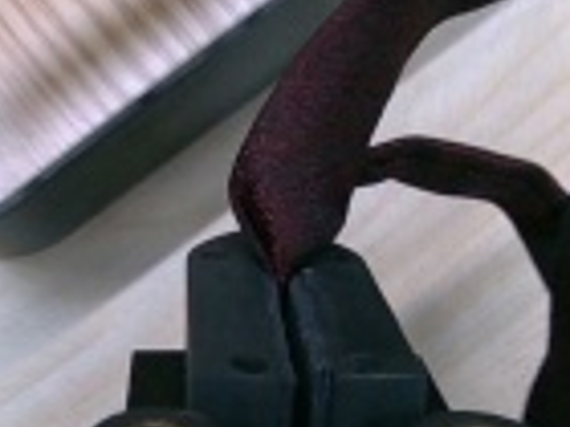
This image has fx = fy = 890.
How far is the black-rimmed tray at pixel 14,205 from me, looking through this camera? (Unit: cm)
roughly 12.6 centimeters

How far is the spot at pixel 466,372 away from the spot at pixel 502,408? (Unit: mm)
roughly 8 millimeters

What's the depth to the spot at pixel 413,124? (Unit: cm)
roughly 16.0 centimeters

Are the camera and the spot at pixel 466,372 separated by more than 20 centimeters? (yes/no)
no

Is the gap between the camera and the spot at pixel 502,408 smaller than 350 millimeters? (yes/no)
yes

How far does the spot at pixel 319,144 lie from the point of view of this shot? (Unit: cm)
roughly 10.8 centimeters

